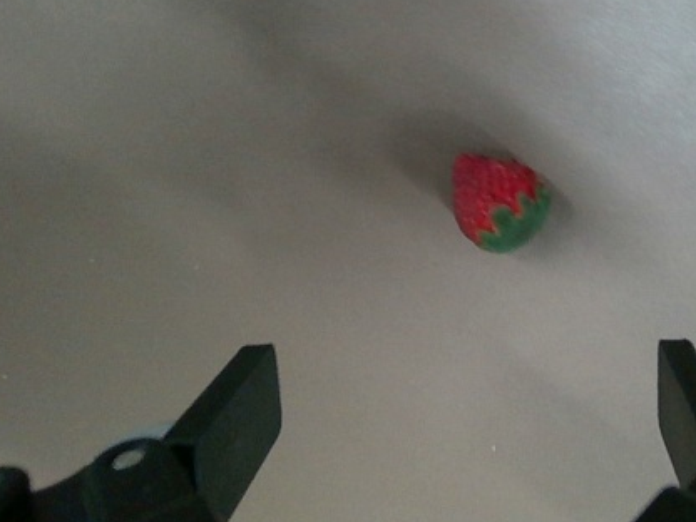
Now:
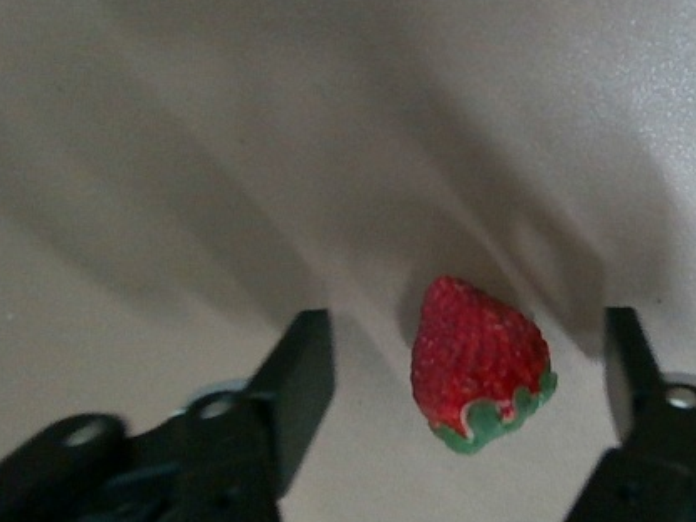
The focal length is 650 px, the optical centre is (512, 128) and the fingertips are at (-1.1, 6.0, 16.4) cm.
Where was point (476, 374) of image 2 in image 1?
[492, 193]
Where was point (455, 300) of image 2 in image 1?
[470, 161]
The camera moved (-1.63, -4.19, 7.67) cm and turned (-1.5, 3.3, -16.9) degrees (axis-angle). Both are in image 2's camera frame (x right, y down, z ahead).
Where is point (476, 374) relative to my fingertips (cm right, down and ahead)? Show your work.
In image 1: (492, 193)
Lens distortion: small
Without the rotation = (492, 193) rotated by (1.5, -3.3, 16.9) degrees = (439, 162)
Disparity in y = 162 - 374 = -212 px
Pixels from centre = 162 - 128 = 34 px
Depth = (focal length * move down - pixels from centre * move ahead) / disparity = (650 * (-4.19) - 34 * 7.67) / (-212) = (-2723.5 - 260.78) / (-212) = -2984.28 / (-212) = 14.1 cm
Right of the camera = (x - centre x) * depth / focal length = (476 - 512) * 14.1 / 650 = -0.8 cm
Down from the camera = (y - centre y) * depth / focal length = (374 - 128) * 14.1 / 650 = 5.3 cm
From the fingertips = (right, down, depth) - fingertips = (-0.8, 5.3, 14.1) - (-1.1, 6.0, 16.4) = (0.3, -0.7, -2.3) cm
Would closing now pinch that exact spot? yes
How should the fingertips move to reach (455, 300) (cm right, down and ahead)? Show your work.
In image 1: (470, 161)
Lens distortion: small
Without the rotation = (470, 161) rotated by (1.5, -3.3, 16.9) degrees = (427, 125)
Disparity in y = 125 - 300 = -175 px
Pixels from centre = 125 - 128 = -3 px
Depth = (focal length * move down - pixels from centre * move ahead) / disparity = (650 * (-4.19) - (-3) * 7.67) / (-175) = (-2723.5 - (-23.01)) / (-175) = -2700.49 / (-175) = 15.4 cm
Right of the camera = (x - centre x) * depth / focal length = (455 - 512) * 15.4 / 650 = -1.4 cm
Down from the camera = (y - centre y) * depth / focal length = (300 - 128) * 15.4 / 650 = 4.1 cm
From the fingertips = (right, down, depth) - fingertips = (-1.4, 4.1, 15.4) - (-1.1, 6.0, 16.4) = (-0.3, -1.9, -1.0) cm
Would closing now pinch that exact spot? no
